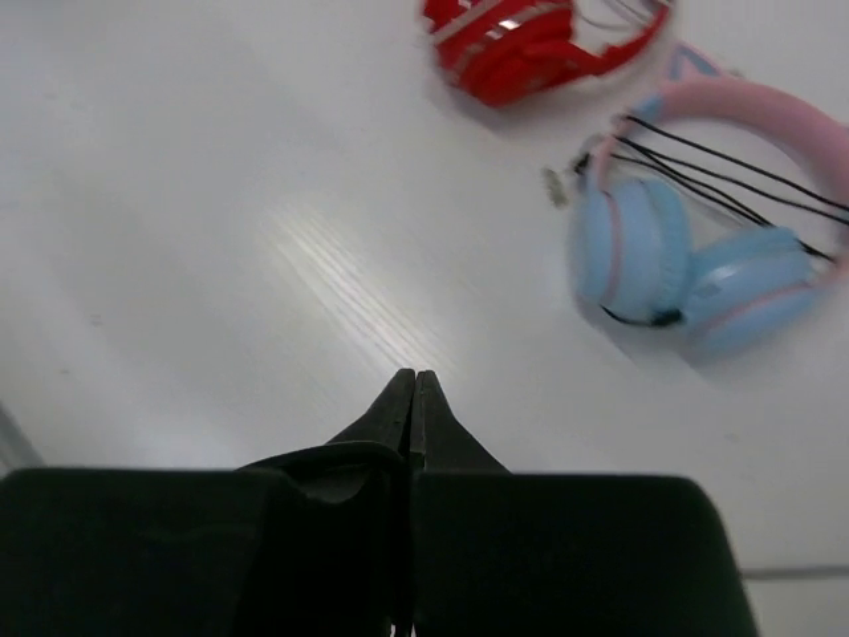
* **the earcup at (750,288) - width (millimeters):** 77
